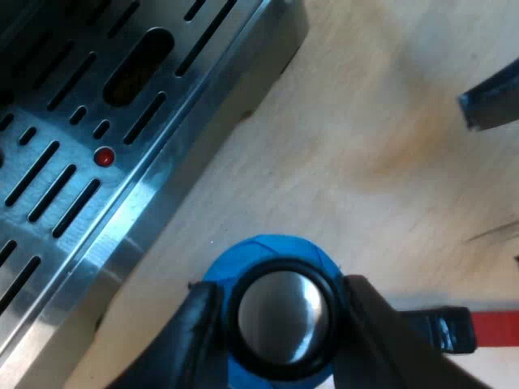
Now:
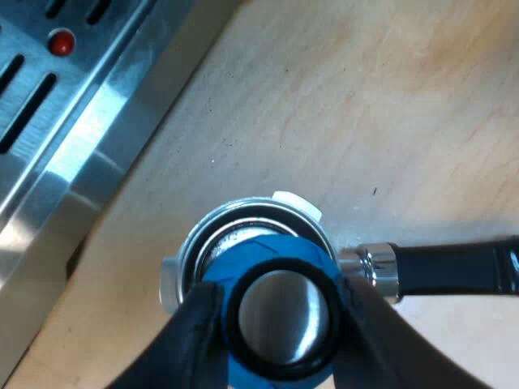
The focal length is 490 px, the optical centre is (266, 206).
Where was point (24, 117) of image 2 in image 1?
[74, 211]
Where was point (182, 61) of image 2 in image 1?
[192, 169]
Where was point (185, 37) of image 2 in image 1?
[195, 152]
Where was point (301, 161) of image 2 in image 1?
hidden
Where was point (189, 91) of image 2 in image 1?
[195, 188]
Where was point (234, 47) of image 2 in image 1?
[231, 154]
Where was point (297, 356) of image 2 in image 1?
moved
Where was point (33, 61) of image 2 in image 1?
[83, 169]
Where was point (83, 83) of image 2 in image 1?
[119, 186]
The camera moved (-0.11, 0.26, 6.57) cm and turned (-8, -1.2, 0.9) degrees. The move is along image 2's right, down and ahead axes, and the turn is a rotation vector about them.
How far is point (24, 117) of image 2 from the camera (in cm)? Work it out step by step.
In image 1: (74, 211)
Lens distortion: small
Without the rotation = (74, 211) rotated by (8, 1.2, -0.9) degrees = (84, 145)
Disparity in x = 84 - 24 = 60 px
Pixels from centre = 84 - 266 = -182 px
Depth = (focal length * move right - pixels from centre * move ahead) / disparity = (490 * (-0.11) - (-182) * 6.57) / 60 = (-53.9 - (-1195.74)) / 60 = 1141.84 / 60 = 19.0 cm
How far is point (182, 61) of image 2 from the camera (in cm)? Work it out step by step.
In image 1: (192, 169)
Lens distortion: small
Without the rotation = (192, 169) rotated by (8, 1.2, -0.9) degrees = (200, 100)
Disparity in y = 100 - 61 = 39 px
Pixels from centre = 100 - 206 = -106 px
Depth = (focal length * move down - pixels from centre * move ahead) / disparity = (490 * 0.26 - (-106) * 6.57) / 39 = (127.4 - (-696.42)) / 39 = 823.82 / 39 = 21.1 cm
